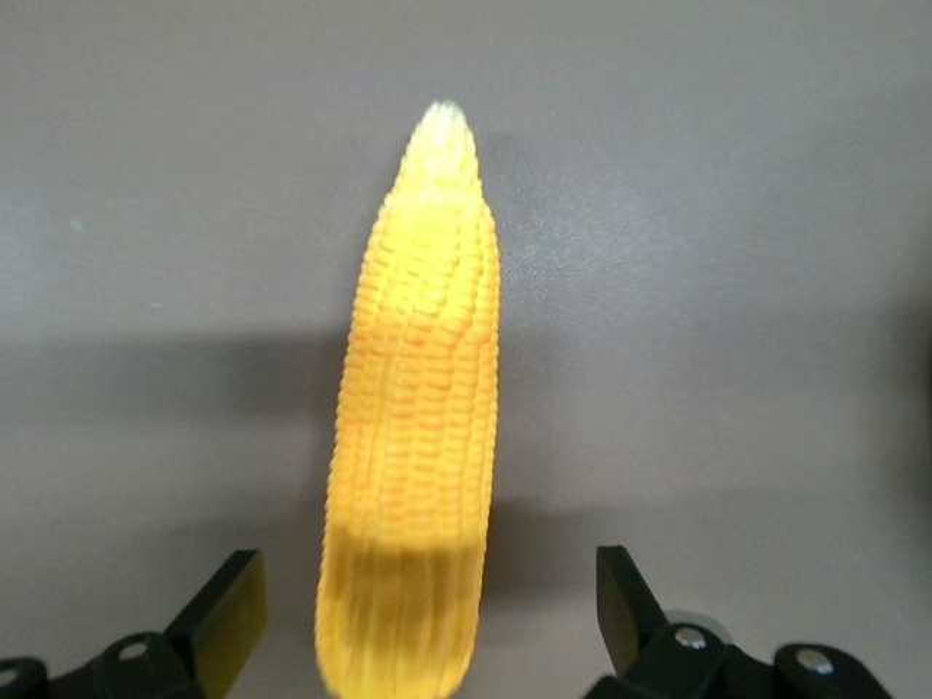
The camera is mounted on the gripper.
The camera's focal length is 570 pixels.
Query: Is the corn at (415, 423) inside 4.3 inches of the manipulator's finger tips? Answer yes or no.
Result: yes
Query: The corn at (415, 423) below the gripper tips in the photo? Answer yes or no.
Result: no
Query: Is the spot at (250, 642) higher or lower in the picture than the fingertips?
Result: lower
